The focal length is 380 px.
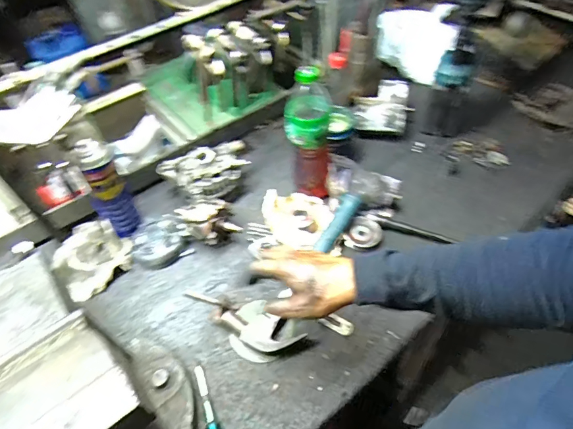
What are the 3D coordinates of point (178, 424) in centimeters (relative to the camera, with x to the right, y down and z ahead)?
(-14.4, 28.2, 51.6)

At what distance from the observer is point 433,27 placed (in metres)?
0.995

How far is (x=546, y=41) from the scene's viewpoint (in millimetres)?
1068

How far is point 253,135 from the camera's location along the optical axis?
903mm

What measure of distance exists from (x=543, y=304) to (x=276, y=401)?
1.217 ft

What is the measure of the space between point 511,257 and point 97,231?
0.681 m

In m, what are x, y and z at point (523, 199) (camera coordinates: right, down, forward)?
(0.479, -0.031, 0.779)

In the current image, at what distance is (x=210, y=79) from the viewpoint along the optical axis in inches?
26.10

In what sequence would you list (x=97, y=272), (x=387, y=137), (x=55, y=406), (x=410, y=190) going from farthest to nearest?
1. (x=387, y=137)
2. (x=410, y=190)
3. (x=97, y=272)
4. (x=55, y=406)

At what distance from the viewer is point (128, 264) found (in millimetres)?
698

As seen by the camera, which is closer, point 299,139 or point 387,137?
point 299,139

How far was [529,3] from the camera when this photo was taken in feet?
4.917

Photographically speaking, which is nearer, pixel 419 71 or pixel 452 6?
pixel 452 6

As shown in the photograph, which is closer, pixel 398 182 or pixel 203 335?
pixel 203 335

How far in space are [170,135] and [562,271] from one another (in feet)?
3.363

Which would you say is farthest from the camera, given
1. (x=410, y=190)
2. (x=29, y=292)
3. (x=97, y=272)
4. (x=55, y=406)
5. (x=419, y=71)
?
(x=419, y=71)

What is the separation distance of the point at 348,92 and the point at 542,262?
23.10 inches

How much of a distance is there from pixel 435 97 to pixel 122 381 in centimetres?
79.7

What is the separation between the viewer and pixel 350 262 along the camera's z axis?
1.524 ft

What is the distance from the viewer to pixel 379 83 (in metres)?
0.896

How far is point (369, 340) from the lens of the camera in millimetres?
622

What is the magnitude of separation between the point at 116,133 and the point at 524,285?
2299 mm

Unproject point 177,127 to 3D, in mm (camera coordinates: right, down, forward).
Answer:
(-307, -244, 1082)
